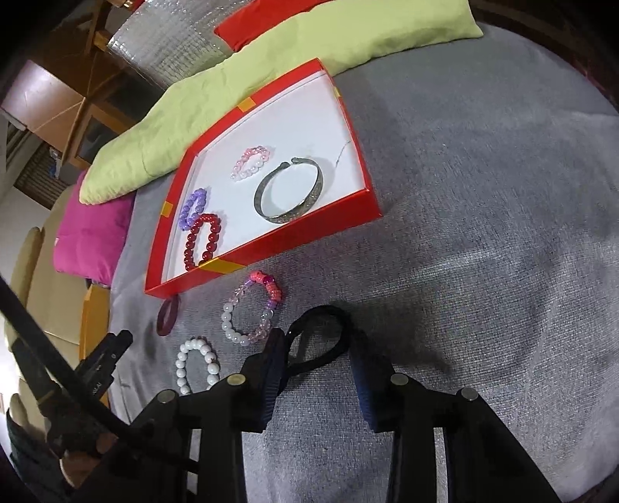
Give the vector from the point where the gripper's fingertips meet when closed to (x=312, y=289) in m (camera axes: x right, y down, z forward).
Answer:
(-0.002, -0.026, 0.019)

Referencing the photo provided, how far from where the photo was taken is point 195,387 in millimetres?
176

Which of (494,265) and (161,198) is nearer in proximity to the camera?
(494,265)

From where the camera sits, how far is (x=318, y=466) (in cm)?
10.8

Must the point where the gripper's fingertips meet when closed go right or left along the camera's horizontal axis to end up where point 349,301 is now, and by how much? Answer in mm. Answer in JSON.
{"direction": "right", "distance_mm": 19}

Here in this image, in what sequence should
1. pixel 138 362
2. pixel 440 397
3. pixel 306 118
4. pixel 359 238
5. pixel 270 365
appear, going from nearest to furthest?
pixel 440 397
pixel 270 365
pixel 359 238
pixel 306 118
pixel 138 362

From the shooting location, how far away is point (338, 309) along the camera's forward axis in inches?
5.21

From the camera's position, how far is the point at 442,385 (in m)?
0.095

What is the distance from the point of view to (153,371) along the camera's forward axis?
21.9 cm

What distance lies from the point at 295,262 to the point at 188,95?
42.8 centimetres

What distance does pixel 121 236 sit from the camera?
440 mm

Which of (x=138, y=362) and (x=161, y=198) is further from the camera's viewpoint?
(x=161, y=198)

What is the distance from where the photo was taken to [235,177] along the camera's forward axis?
233 mm

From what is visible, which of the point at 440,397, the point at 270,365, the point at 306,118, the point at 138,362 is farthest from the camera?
the point at 138,362

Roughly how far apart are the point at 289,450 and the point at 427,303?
4.79 inches

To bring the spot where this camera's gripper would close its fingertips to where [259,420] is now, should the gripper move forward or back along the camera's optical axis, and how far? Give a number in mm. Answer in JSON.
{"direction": "back", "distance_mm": 61}

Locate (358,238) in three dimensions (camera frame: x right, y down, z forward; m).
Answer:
(0.027, -0.021, 0.145)

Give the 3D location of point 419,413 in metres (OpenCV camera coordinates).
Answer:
(0.033, 0.044, 0.060)

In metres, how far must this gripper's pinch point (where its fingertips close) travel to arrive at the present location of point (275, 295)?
0.043

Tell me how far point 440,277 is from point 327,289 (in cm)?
6.6

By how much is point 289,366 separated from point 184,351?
0.120 m

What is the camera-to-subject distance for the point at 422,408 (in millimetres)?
62

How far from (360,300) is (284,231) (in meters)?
0.061

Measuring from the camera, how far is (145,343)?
0.808 ft

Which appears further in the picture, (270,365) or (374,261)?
(374,261)

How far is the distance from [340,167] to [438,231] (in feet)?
0.296

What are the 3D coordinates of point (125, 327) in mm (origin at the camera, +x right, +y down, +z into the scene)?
(-320, 93, 303)
